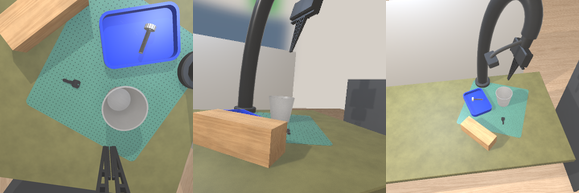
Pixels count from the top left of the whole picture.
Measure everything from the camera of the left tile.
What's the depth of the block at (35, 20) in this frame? 0.282 metres
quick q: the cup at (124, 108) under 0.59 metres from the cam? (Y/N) Y
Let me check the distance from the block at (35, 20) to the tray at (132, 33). 0.200 metres
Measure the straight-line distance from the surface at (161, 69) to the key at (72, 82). 0.209 metres
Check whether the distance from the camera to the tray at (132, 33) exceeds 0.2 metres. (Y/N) Y
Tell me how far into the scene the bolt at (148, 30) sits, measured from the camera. 0.324 metres
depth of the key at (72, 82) 0.361 metres
